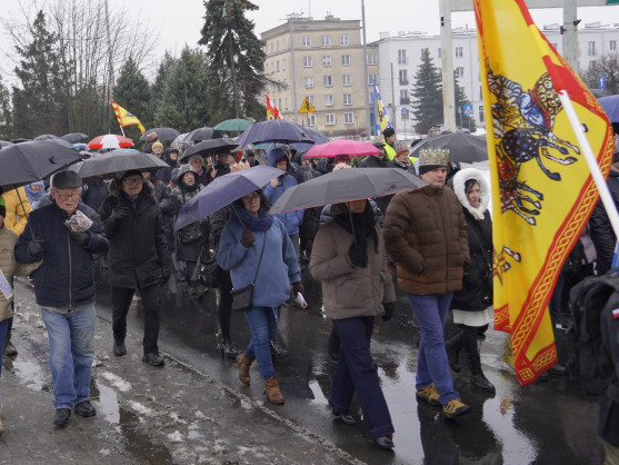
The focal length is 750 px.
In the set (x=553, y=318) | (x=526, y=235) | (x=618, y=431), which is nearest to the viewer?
(x=618, y=431)

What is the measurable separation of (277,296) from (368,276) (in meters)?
1.28

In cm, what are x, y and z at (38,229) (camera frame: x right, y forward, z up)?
(-229, 618, 2)

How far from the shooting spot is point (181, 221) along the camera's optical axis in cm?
698

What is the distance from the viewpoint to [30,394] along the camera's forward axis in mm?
7132

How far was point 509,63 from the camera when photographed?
5.34 metres

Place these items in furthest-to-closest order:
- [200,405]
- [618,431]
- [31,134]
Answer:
[31,134] > [200,405] > [618,431]

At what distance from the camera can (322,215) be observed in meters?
5.96

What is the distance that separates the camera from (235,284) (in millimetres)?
6931

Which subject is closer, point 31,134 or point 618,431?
point 618,431

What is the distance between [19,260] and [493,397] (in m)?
4.20

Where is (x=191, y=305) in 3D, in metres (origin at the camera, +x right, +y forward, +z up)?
(-1.69, 10.73, -1.04)

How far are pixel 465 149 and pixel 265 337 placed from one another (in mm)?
4819

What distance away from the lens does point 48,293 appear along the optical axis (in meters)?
6.17

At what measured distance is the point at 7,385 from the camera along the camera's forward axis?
291 inches

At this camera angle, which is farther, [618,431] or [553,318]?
[553,318]

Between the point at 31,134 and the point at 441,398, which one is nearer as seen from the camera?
the point at 441,398

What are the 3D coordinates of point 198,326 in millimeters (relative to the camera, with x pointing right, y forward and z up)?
(-1416, 9574, -1189)

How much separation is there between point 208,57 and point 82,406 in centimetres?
2633

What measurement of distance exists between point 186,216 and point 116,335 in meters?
2.10

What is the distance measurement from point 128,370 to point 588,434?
430 centimetres

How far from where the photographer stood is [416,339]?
28.5ft

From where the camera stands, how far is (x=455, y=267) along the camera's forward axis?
629 cm
